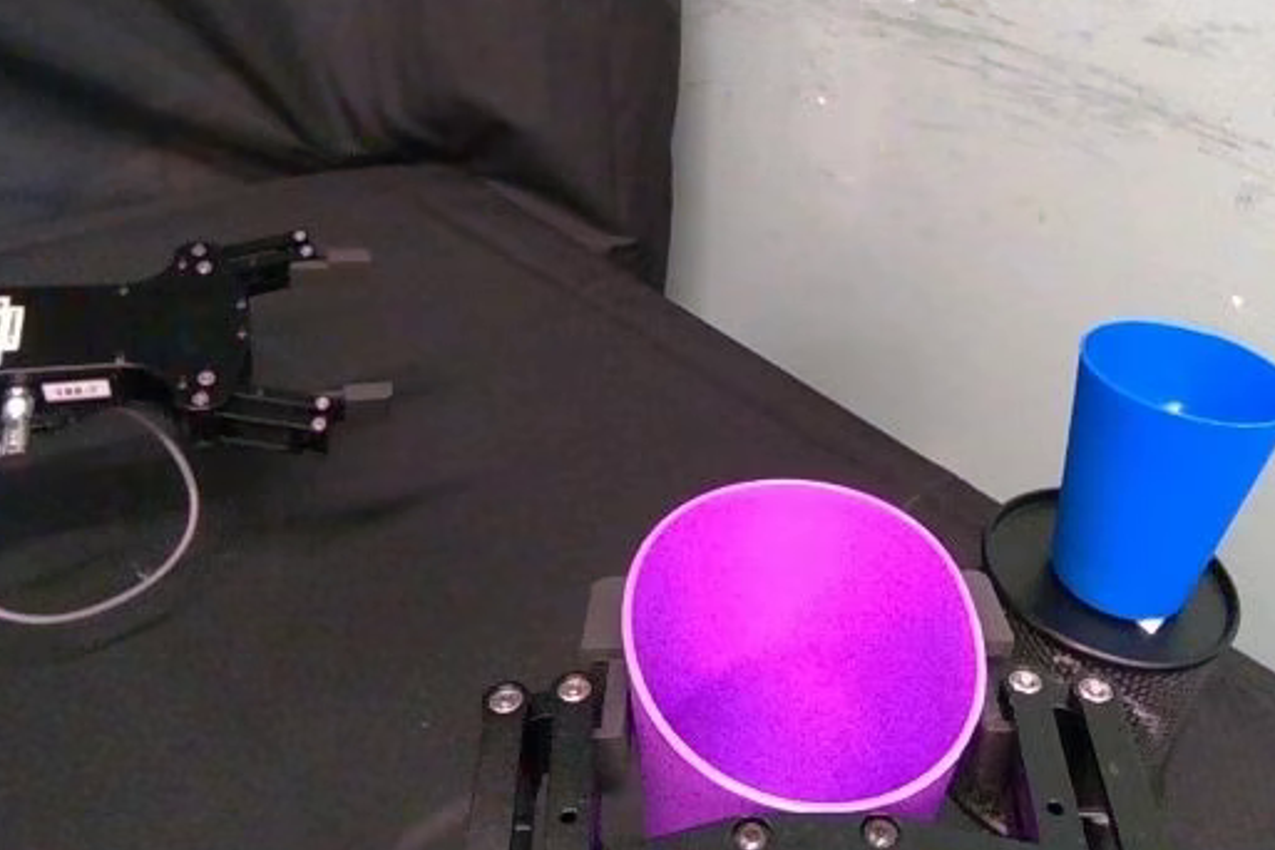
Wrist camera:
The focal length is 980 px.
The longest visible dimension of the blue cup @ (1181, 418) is 0.093 meters.
